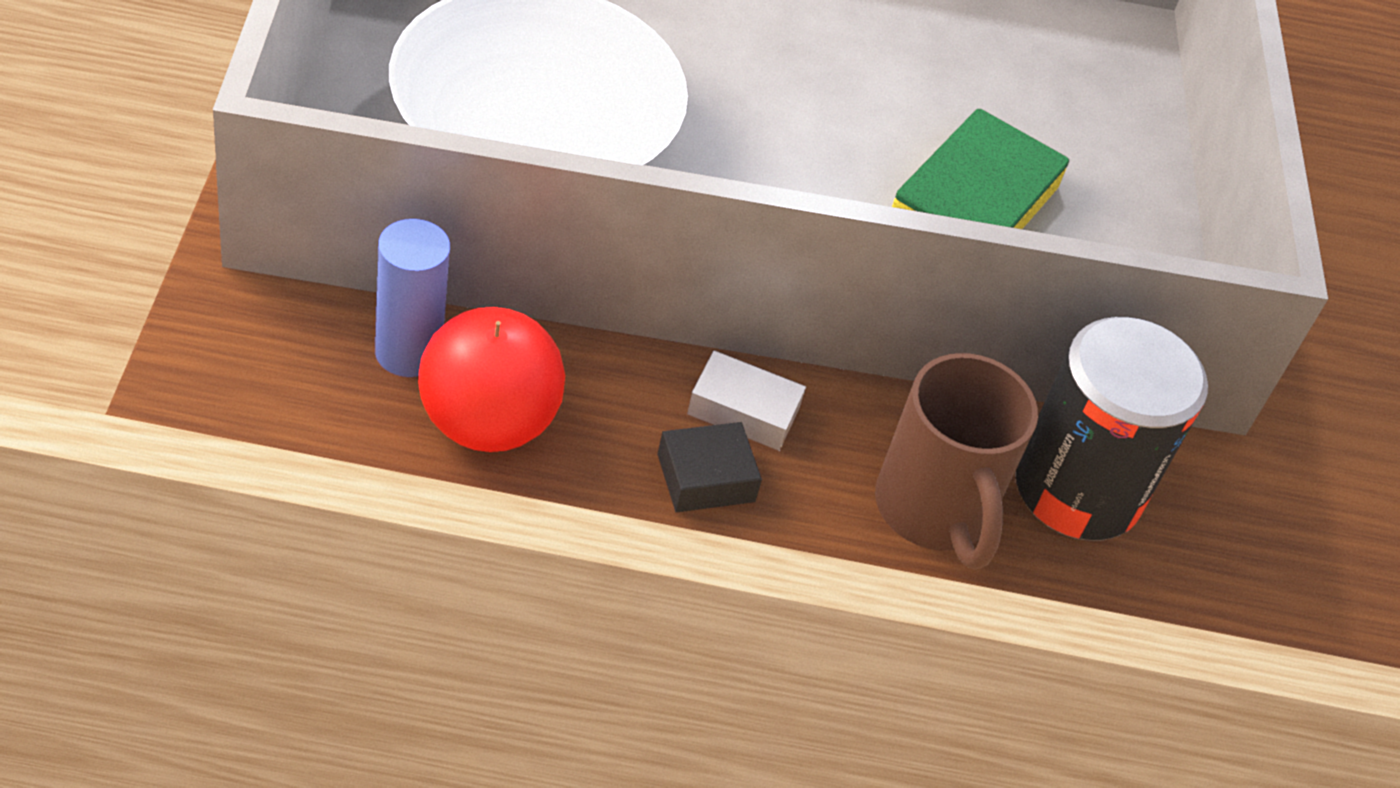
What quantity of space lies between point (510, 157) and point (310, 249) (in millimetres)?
141

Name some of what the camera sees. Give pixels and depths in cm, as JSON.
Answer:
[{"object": "block", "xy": [746, 399], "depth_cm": 105.3}, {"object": "sponge", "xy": [985, 175], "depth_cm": 118.5}]

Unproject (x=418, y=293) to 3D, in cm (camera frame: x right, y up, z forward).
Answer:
(-14.8, 5.3, 99.9)

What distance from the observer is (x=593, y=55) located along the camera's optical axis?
1.208 meters

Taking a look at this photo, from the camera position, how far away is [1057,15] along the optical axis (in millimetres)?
1340

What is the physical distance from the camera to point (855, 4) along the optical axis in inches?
51.69

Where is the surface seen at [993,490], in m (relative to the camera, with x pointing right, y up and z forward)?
(0.148, -0.049, 0.964)

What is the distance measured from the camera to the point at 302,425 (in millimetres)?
1019

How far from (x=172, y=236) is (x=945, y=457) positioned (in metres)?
1.340

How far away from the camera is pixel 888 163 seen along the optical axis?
1.216 meters

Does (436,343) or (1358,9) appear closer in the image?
(436,343)

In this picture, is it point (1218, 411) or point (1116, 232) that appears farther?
point (1116, 232)

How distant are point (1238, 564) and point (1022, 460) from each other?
0.437 feet

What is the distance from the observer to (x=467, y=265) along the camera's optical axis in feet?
3.488

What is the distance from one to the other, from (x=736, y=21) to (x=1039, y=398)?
352 millimetres

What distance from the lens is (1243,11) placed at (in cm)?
120.8

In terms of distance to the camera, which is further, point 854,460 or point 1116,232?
point 1116,232

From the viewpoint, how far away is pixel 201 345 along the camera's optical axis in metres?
1.043
